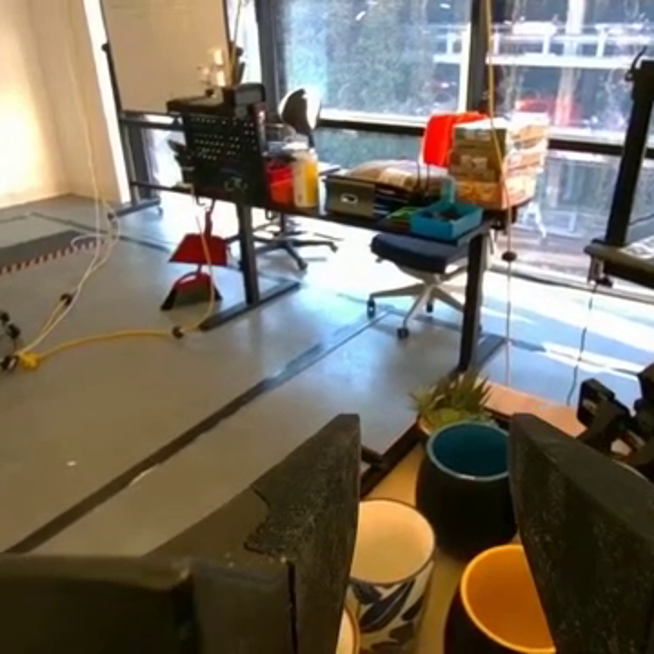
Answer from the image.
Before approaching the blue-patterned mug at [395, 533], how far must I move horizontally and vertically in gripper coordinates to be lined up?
right 0.002 metres, down 0.241 metres

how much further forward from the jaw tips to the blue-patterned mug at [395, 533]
0.273 metres

